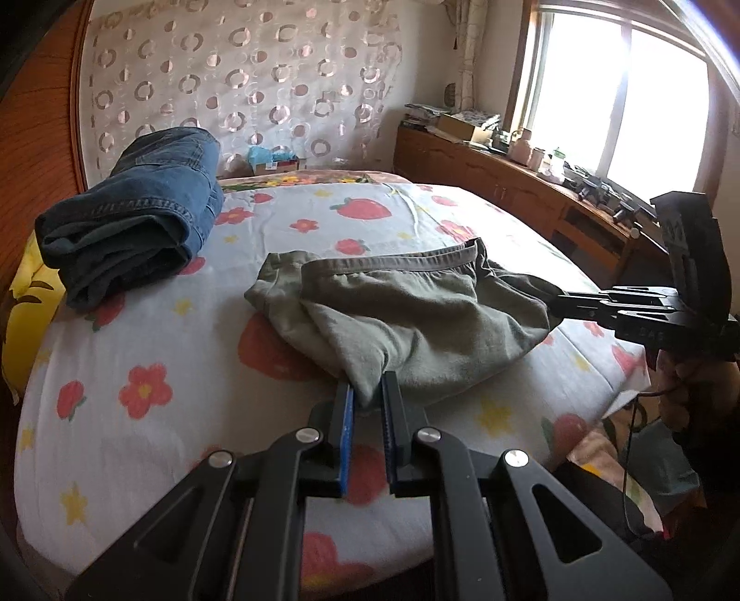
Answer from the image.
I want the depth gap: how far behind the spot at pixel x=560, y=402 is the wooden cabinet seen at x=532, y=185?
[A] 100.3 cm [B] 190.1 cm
A
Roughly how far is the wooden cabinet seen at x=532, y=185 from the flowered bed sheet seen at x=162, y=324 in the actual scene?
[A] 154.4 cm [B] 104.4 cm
A
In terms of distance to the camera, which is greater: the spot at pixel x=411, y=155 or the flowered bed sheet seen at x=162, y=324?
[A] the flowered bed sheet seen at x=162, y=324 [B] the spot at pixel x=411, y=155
B
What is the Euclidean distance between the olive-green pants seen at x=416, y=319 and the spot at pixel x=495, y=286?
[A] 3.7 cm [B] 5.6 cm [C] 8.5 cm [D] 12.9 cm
C
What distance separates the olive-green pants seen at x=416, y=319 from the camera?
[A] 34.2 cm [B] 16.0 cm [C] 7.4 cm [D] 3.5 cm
B
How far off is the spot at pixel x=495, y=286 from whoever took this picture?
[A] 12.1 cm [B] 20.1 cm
B
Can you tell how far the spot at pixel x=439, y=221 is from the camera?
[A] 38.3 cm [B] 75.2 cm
A
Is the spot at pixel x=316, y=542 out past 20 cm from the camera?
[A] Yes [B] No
B
